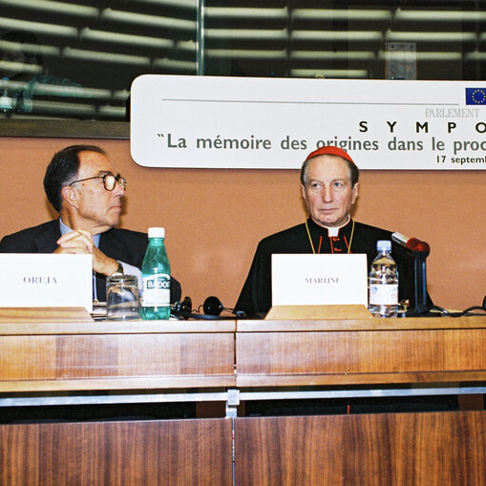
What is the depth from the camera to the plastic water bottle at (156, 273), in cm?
177.3
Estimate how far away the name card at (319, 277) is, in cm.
170.7
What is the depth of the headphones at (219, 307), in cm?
203.5
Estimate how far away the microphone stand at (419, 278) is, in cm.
193.6
